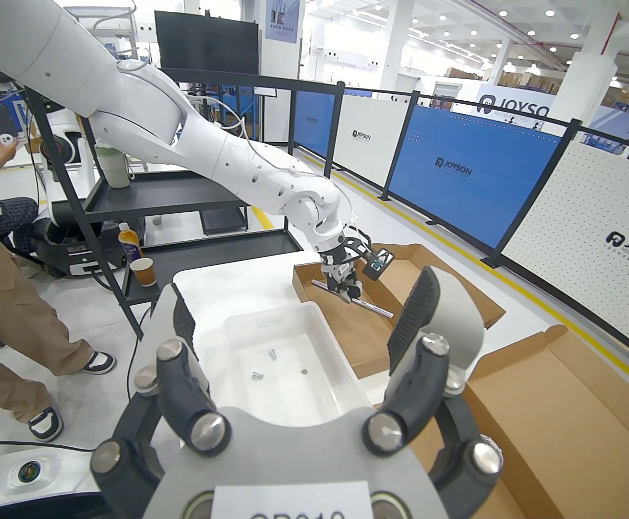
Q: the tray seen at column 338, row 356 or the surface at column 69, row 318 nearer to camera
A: The tray seen at column 338, row 356
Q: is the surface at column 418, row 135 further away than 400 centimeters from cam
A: No
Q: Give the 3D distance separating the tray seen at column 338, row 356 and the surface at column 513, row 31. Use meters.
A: Approx. 5.360 meters
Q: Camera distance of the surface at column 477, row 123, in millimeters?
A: Approx. 1694 millimeters
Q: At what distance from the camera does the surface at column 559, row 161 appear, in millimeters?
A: Approx. 1352 millimeters
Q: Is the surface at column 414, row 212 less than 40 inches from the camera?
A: No
